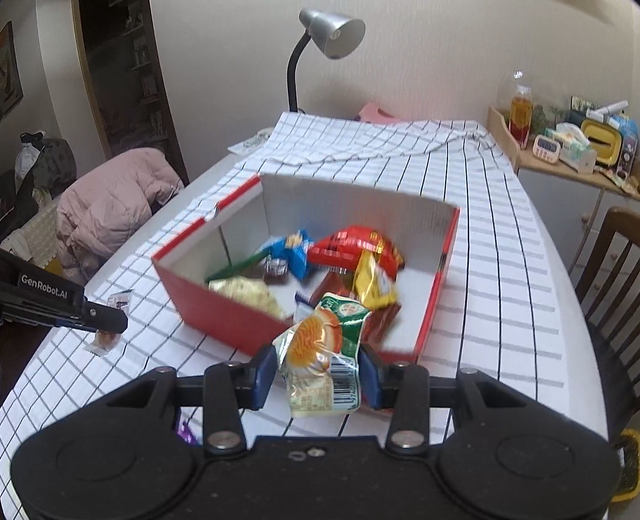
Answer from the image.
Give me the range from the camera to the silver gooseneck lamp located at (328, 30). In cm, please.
I'd say 60.4cm.
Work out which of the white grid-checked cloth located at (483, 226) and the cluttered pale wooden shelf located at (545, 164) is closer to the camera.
Looks like the white grid-checked cloth.
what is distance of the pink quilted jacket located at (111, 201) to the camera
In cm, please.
I'd say 89.0cm.
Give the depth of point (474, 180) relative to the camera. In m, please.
Depth: 0.605m.
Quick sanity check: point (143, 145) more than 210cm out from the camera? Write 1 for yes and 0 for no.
1
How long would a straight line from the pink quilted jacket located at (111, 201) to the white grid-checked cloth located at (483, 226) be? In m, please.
roughly 1.087m
